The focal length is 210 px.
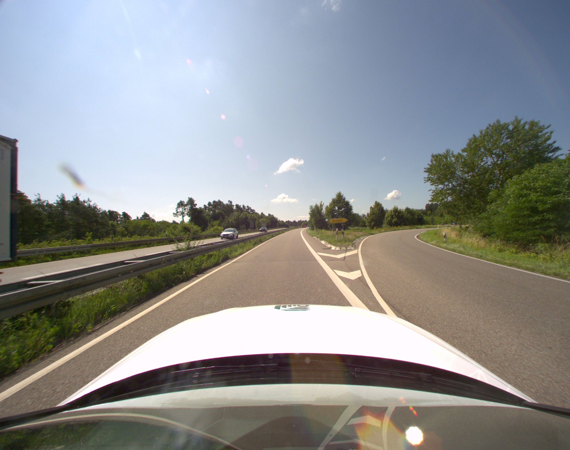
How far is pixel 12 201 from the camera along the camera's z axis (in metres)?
5.40

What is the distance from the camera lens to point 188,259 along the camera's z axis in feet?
24.3

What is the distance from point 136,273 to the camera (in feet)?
16.3

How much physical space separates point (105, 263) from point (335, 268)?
1146cm

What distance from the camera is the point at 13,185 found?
17.9 feet

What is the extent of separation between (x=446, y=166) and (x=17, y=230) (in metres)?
39.5

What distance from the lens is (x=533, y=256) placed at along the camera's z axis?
9.90m

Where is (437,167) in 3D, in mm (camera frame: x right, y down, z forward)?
(23253, -8671, 33396)

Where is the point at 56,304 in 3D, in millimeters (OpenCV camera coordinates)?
(-3488, 1201, 3206)

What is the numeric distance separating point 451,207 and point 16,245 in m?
47.2

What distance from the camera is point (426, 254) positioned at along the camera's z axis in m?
10.6

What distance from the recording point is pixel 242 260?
10.4 meters

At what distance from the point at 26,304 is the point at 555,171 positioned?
25.0 metres

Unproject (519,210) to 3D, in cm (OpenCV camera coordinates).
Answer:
(1809, -100, 1673)

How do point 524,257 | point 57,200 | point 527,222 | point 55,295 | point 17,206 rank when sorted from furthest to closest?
point 527,222 > point 524,257 > point 57,200 > point 17,206 > point 55,295

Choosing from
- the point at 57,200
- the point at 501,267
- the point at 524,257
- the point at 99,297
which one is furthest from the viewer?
the point at 524,257

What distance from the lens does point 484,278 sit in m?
5.95

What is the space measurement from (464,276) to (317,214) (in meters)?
38.9

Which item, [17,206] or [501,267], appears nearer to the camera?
[17,206]

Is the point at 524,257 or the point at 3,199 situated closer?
the point at 3,199

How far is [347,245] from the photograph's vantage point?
549 inches

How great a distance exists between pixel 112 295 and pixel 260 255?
7746 millimetres

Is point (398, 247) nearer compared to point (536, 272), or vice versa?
point (536, 272)
